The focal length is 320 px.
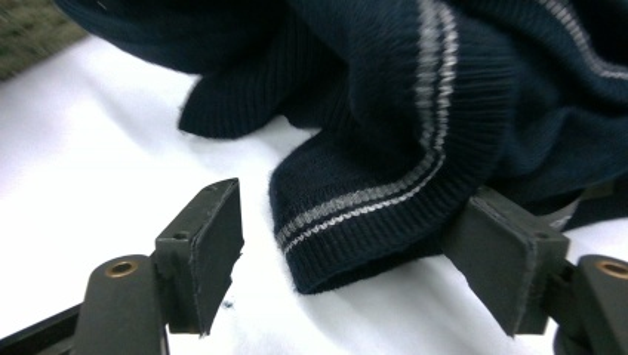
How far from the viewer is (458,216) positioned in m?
0.09

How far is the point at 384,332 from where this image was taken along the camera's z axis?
0.11 meters

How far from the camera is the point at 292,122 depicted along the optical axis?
16.8 centimetres

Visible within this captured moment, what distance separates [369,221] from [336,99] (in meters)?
0.06

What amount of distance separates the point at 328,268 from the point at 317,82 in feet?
0.29

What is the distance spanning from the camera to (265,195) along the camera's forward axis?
14.9 cm

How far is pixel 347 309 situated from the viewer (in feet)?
0.39

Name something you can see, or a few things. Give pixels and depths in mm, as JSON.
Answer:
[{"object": "striped cuff", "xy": [356, 222], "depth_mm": 105}]

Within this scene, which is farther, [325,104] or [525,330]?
[325,104]

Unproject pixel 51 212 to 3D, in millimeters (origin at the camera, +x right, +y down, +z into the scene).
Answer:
(-133, 18, 162)

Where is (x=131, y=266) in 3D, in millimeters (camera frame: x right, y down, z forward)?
(-36, 18, 63)

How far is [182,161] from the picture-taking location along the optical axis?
0.17 m

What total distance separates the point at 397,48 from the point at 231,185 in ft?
0.20

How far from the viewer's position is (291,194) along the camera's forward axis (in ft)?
0.40

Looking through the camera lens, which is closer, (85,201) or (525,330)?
(525,330)

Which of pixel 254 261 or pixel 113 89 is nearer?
pixel 254 261

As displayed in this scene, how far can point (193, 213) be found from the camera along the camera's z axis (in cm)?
7.6

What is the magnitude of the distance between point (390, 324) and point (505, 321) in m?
0.05
